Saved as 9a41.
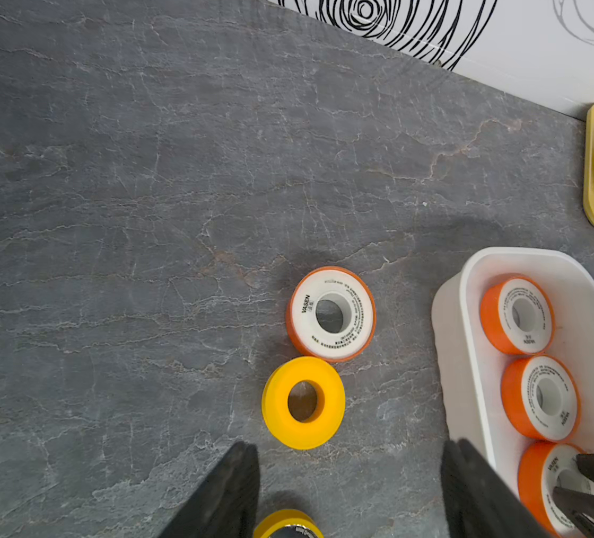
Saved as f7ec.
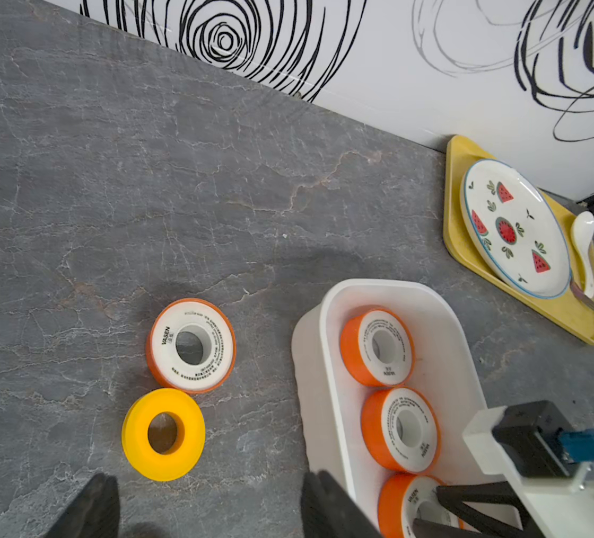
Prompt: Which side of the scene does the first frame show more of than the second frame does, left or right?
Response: Left.

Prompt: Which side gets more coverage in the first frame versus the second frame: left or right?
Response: Left.

